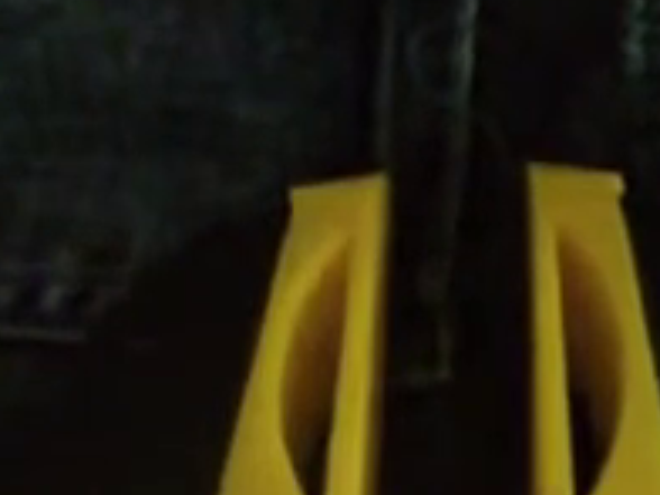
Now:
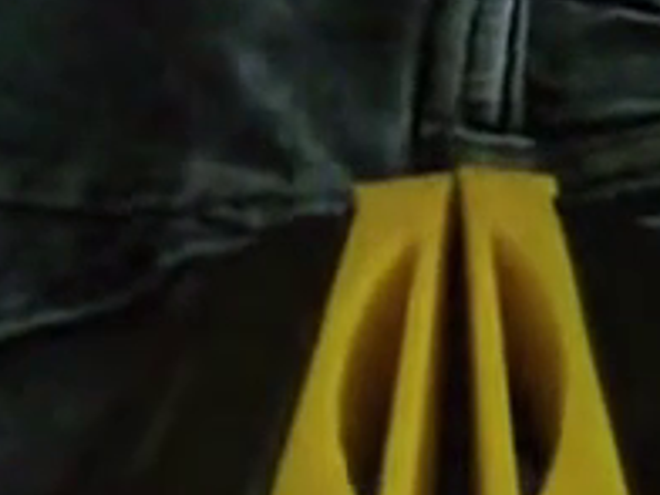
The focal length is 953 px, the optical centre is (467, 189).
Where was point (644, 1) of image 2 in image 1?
out of view
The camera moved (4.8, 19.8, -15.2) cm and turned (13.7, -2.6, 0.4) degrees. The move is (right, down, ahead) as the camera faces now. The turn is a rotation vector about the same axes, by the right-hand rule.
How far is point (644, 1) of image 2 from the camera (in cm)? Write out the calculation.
In image 1: out of view, so can't triangulate
Depth by eye ≈ 23.8 cm
